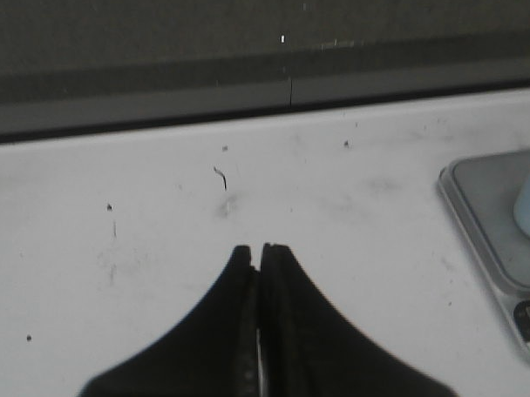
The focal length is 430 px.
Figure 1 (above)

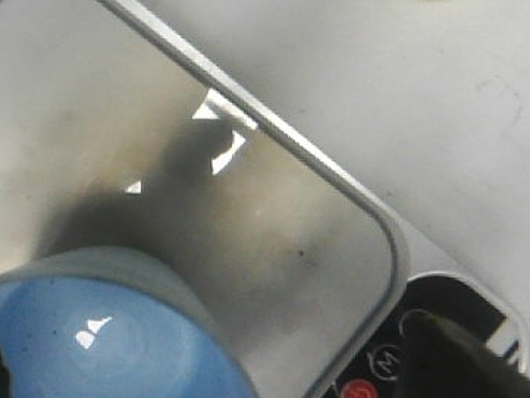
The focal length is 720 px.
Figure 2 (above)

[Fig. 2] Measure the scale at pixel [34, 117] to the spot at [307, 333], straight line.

9.9 centimetres

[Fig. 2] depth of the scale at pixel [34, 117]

19.5 centimetres

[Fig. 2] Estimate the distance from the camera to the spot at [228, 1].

23.2 centimetres

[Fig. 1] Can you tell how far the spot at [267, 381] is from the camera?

9.1 centimetres

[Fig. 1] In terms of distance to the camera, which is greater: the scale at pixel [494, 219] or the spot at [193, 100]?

the spot at [193, 100]

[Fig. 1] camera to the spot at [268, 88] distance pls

50.6 centimetres

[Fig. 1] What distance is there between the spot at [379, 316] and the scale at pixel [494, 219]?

14.0 centimetres

